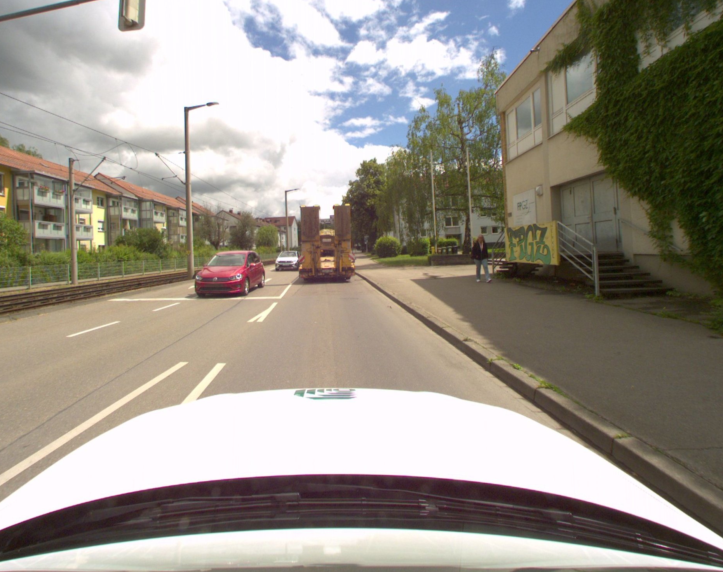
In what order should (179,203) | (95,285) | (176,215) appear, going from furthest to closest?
(179,203), (176,215), (95,285)

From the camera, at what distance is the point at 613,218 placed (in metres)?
11.2

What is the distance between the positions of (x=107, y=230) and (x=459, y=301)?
42.8 meters

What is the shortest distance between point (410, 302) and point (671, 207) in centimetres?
594

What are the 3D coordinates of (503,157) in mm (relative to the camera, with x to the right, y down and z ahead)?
(6319, -5801, 17445)

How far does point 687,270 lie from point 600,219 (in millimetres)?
3466

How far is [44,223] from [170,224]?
21623mm

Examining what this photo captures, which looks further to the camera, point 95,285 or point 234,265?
point 95,285

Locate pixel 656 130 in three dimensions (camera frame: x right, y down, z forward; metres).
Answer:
(6.26, -3.33, 8.58)

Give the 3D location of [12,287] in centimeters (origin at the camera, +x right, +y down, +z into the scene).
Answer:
(-1874, 16, 1827)

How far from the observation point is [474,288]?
12.5 metres

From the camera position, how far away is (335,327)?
7659 mm

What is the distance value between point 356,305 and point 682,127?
25.9ft

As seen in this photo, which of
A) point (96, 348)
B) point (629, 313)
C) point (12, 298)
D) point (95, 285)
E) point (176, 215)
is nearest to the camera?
point (96, 348)

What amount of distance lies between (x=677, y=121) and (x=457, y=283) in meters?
7.55

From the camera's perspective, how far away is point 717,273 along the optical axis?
796 centimetres

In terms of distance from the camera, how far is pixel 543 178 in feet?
46.4

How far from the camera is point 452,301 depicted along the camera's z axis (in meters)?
10.1

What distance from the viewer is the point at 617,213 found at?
432 inches

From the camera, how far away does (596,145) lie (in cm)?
1102

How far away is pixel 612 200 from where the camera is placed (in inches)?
441

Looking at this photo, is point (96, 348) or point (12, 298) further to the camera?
point (12, 298)

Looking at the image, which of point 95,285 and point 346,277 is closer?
point 346,277
